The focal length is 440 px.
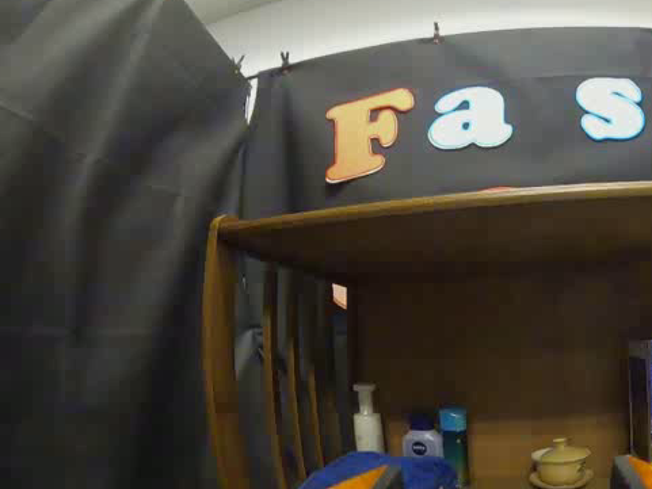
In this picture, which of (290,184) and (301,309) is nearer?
(301,309)

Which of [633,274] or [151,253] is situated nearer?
[633,274]

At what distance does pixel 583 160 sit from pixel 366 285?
94.9cm

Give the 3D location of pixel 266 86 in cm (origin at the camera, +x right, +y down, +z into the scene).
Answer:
(-34.0, -82.8, 196.7)

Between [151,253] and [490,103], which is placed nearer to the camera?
[151,253]

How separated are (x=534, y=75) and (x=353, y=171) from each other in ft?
2.64

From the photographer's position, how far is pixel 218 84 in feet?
5.71

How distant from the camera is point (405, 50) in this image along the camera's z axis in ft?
5.88

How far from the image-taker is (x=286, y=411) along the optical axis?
0.57 m

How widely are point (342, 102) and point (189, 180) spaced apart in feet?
2.51

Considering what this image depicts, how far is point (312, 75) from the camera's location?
1955mm

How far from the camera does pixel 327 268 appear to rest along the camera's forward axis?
65.1cm

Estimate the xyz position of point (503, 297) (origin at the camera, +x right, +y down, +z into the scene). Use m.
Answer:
(0.279, 0.096, 0.658)

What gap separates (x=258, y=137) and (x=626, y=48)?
5.142ft

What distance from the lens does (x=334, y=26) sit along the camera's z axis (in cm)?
220.8

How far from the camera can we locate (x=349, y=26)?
2.16 meters

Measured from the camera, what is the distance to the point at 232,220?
52.0cm

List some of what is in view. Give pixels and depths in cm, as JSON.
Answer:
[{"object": "saucer", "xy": [563, 484], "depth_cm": 45.3}]
